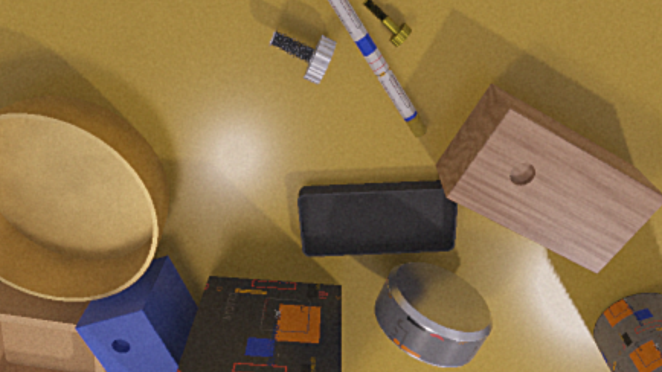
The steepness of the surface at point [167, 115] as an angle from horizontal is 0°.
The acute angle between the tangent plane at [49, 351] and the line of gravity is 90°.
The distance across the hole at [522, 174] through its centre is 16 mm.
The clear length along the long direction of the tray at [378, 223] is 114 mm.
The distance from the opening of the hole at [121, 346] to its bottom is 8 mm.
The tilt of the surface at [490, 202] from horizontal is 0°.
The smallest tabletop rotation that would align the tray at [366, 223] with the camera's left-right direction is 3°.
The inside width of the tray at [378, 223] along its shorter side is 51 mm.
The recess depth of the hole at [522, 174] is 5 mm.
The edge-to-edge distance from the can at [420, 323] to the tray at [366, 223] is 8 mm.
